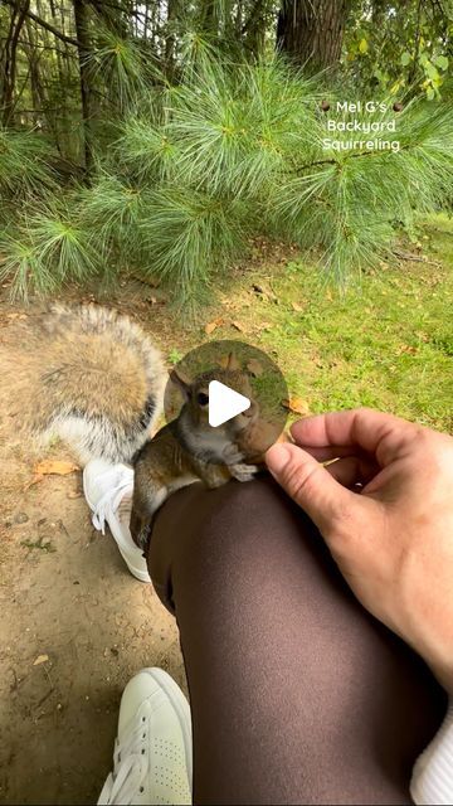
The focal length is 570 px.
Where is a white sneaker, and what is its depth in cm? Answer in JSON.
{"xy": [107, 506], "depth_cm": 82.0}
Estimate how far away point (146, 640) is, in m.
0.74
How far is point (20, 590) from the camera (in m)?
0.77
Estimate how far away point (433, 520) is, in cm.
40.3
